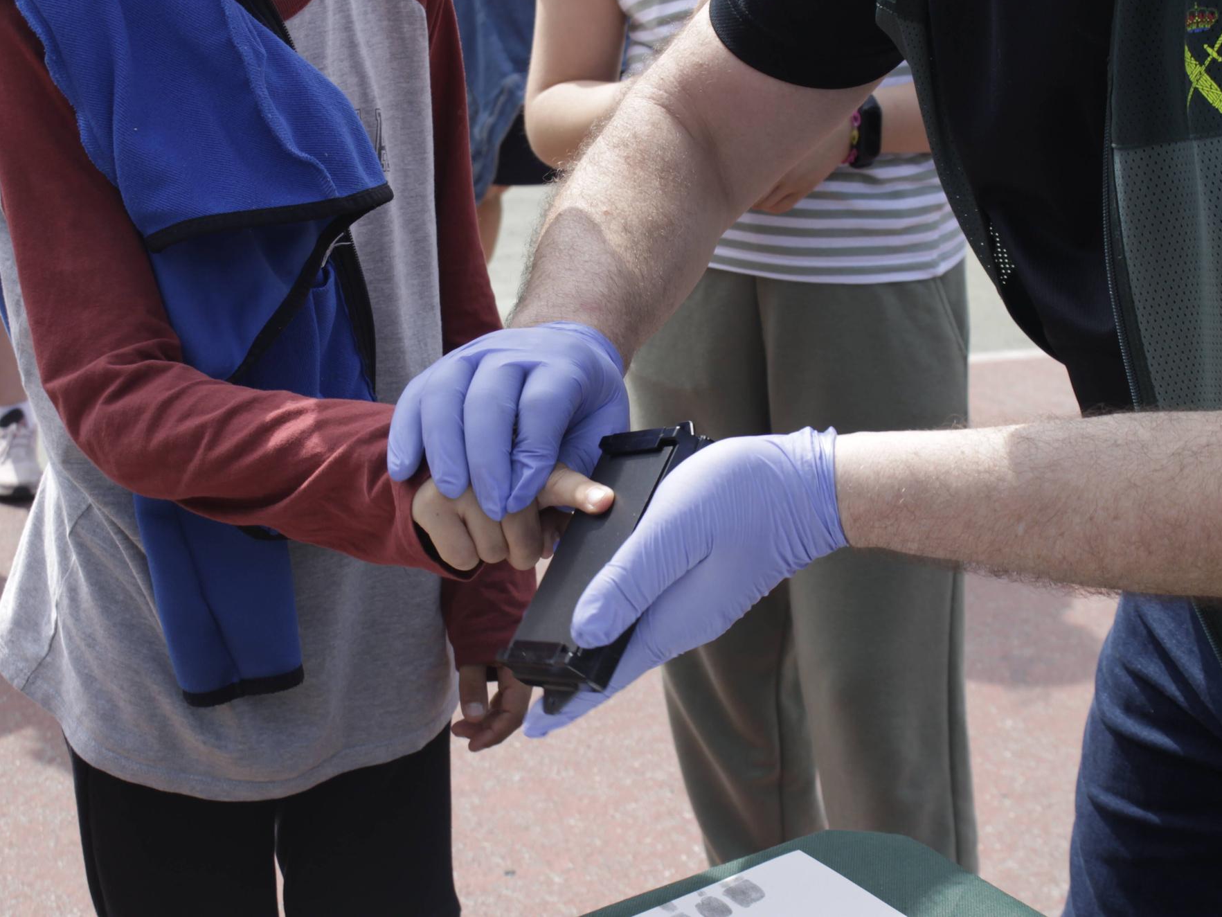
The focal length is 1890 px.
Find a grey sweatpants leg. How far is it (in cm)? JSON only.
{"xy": [848, 608], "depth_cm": 129.2}
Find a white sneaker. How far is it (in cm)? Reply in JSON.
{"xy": [12, 460], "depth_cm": 232.4}
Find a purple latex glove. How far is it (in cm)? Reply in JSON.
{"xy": [705, 554], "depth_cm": 88.1}
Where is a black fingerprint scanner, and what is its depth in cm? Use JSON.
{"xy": [586, 558], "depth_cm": 86.1}
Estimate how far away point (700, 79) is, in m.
1.106
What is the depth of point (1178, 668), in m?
0.993
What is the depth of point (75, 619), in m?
1.029
